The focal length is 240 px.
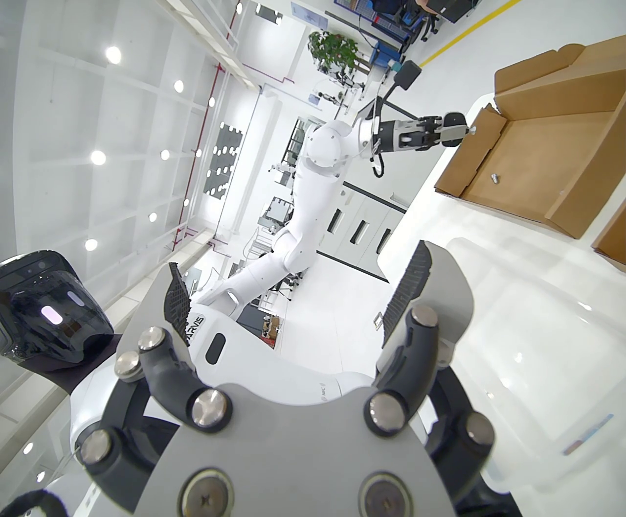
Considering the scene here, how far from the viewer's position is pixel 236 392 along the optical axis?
6.1 centimetres

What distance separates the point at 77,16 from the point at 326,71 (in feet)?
13.653

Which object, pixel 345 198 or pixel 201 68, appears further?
pixel 201 68

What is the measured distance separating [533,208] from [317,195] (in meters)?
0.401

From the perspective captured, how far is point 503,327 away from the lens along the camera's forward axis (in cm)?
35.8

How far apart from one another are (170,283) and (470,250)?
564mm

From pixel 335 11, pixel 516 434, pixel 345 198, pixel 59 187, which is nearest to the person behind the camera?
pixel 516 434

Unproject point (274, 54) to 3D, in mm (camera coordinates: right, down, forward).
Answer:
(-620, -4418, 4974)

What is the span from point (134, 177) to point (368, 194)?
4.424 metres

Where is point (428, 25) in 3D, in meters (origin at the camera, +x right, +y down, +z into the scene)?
(2.018, -3.645, 3.410)

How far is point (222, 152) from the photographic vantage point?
565.1cm

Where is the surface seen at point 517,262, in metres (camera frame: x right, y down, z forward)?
(0.364, 0.013, 0.376)

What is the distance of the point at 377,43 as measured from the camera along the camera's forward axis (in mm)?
4349

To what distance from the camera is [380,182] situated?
1108 millimetres

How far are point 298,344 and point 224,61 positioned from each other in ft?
19.253

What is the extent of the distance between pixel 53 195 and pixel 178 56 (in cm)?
295.8

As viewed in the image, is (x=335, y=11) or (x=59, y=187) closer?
(x=59, y=187)

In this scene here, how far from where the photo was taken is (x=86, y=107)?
274.7 centimetres

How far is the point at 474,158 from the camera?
0.537 metres

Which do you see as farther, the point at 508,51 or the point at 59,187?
the point at 59,187

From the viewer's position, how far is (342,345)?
307.2 centimetres

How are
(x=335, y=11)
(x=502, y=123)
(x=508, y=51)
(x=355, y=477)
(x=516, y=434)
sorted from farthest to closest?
(x=335, y=11), (x=508, y=51), (x=502, y=123), (x=516, y=434), (x=355, y=477)

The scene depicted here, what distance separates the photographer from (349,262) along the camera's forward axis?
4.226 ft
